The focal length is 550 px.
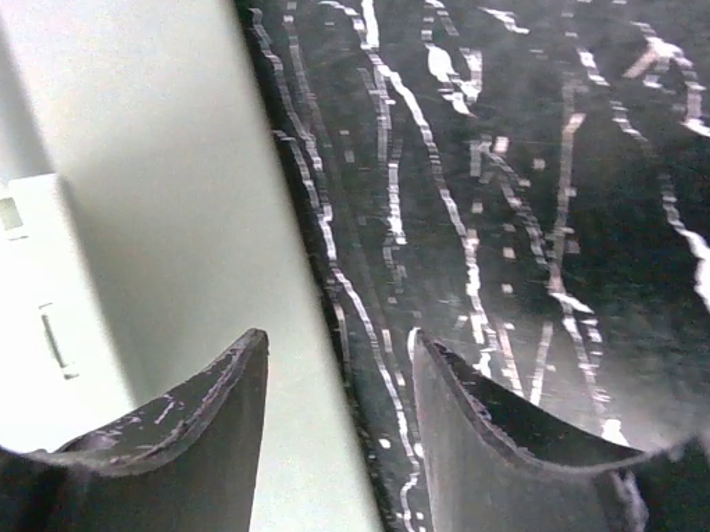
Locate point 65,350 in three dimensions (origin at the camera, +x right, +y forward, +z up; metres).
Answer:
(-0.090, 0.167, -0.026)

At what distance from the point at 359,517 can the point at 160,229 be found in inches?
6.36

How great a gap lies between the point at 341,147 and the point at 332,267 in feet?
0.179

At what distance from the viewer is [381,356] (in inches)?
8.54

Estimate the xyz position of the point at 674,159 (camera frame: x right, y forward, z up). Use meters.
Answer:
(0.060, 0.102, 0.020)

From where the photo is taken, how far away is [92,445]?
7.2 cm

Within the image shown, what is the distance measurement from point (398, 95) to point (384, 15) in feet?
0.072

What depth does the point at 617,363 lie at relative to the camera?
0.412ft

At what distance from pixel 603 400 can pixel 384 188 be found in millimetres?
92

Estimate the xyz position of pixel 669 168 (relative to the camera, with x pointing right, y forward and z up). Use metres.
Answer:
(0.059, 0.103, 0.018)

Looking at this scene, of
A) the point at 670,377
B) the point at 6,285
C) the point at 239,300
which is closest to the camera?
the point at 670,377

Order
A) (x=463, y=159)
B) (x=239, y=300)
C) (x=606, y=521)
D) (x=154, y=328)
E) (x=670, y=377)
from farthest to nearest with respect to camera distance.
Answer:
(x=239, y=300) > (x=154, y=328) > (x=463, y=159) > (x=670, y=377) > (x=606, y=521)

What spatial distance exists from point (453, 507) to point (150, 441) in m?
0.053

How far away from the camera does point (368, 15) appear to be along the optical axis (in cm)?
16.1

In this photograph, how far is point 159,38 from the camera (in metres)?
0.197

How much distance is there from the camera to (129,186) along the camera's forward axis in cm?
18.9

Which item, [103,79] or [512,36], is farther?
[103,79]

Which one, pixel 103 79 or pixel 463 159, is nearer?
pixel 463 159

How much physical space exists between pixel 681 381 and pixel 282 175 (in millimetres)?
165

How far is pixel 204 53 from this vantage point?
208 mm

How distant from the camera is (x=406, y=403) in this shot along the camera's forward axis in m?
0.212

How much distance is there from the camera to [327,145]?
20.2cm

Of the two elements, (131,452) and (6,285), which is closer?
(131,452)
